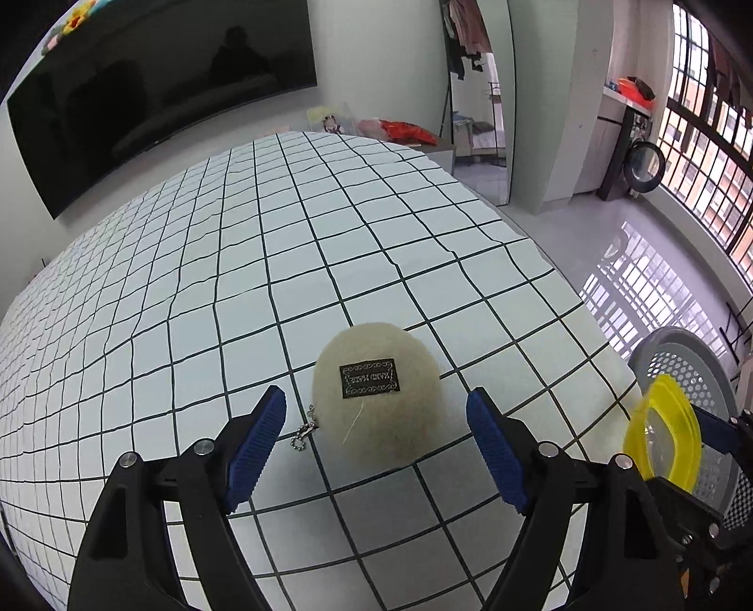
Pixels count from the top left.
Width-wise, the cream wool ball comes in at 5.6 centimeters.
